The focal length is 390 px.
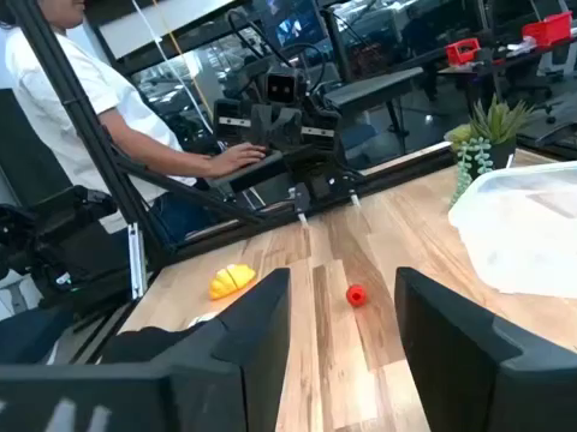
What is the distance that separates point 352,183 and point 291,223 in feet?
0.470

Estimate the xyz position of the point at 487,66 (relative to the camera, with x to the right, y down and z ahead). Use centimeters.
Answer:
(113.3, -85.2, 215.0)

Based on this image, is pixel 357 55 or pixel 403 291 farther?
pixel 357 55

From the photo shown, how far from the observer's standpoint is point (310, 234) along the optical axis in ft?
2.212

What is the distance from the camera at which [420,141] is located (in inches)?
136.48

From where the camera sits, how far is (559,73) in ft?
11.160

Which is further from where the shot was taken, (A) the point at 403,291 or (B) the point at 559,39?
(B) the point at 559,39

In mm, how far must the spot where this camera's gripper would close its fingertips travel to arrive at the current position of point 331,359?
287

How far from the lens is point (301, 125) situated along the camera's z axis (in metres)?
0.581

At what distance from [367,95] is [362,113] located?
0.064 metres

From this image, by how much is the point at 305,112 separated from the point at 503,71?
2.034 metres

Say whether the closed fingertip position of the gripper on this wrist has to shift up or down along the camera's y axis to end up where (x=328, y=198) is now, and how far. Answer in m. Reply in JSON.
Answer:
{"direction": "up", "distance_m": 0.052}

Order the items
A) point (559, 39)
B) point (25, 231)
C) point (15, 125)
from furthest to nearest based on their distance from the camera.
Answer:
point (15, 125), point (559, 39), point (25, 231)

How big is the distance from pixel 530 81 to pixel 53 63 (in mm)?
3990

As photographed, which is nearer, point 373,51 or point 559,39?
point 559,39

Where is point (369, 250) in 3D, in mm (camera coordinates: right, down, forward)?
(114, 48, 542)

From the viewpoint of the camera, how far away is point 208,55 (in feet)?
11.678

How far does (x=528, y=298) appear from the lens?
1.115 feet

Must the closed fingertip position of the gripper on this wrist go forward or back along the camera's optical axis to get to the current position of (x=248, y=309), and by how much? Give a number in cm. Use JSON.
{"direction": "back", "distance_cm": 2.9}

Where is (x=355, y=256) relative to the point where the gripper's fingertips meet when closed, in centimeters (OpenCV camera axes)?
(7.7, 3.7, 43.4)

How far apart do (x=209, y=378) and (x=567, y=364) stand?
5.1 cm

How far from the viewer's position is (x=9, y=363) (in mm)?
1438

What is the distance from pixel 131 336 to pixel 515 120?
610mm

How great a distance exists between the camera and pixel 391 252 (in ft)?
1.674

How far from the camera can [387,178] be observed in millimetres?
755

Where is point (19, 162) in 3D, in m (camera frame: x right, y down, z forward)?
(-1.816, -0.362, 2.743)

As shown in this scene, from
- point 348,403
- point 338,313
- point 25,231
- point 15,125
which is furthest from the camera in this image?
point 15,125
